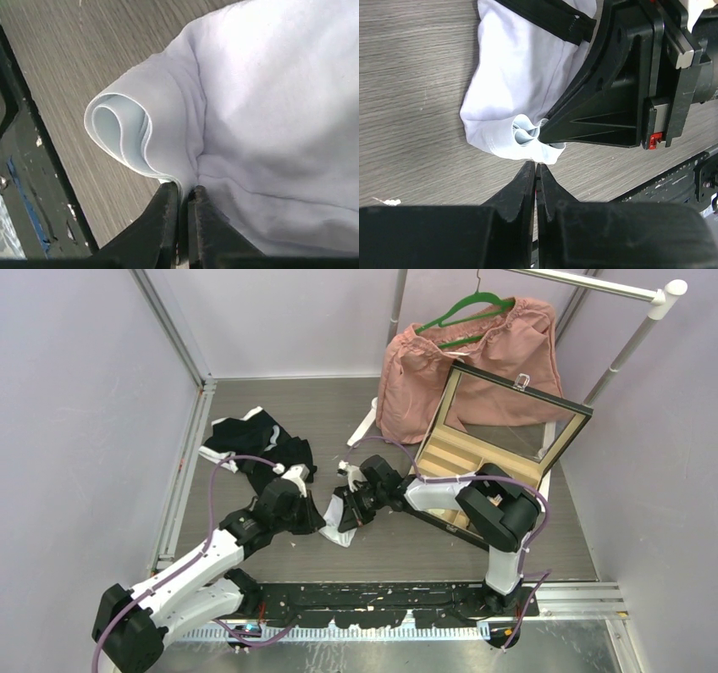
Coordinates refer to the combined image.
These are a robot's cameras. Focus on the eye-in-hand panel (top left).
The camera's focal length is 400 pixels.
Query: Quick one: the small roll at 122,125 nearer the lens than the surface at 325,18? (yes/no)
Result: No
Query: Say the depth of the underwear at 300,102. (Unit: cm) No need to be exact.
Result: 12 centimeters
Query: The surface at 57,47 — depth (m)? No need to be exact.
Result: 0.25 meters
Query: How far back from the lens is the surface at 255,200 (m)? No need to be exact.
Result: 0.13 meters
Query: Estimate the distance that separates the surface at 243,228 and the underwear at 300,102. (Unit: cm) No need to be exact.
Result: 5 centimeters
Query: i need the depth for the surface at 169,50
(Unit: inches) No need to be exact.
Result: 6 inches
